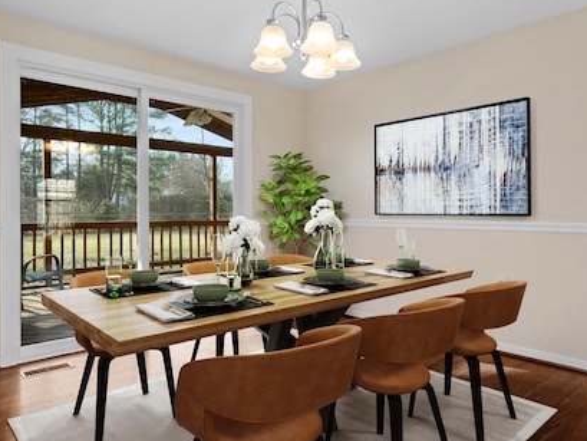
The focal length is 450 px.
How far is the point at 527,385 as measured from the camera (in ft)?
9.15

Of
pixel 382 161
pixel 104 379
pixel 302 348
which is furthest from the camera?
pixel 382 161

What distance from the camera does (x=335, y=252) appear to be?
8.68ft

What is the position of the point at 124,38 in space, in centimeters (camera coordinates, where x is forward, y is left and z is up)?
(357, 133, 144)

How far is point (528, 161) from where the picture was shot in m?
3.26

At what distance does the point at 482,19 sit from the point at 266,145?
237 cm

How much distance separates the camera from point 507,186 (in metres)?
3.38

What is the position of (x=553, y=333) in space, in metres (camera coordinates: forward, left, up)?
(3.15, -1.87, -0.81)

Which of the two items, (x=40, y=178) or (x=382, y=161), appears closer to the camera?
(x=40, y=178)

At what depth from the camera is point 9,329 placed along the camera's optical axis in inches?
127

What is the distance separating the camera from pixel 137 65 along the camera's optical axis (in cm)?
381

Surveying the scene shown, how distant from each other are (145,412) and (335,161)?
3140 millimetres

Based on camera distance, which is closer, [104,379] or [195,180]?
[104,379]

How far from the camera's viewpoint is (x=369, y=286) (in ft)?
7.01

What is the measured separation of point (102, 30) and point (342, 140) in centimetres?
242

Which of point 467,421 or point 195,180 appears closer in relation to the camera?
point 467,421

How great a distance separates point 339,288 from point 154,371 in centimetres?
168

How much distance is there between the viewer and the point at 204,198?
4400 millimetres

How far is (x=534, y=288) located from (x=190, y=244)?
2969mm

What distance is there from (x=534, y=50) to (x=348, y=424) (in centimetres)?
289

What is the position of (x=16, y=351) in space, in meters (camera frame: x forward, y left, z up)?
(3.26, 1.97, -0.93)

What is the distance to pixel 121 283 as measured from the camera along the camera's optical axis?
2103 mm

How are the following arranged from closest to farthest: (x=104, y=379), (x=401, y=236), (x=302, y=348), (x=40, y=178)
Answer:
(x=302, y=348), (x=104, y=379), (x=401, y=236), (x=40, y=178)
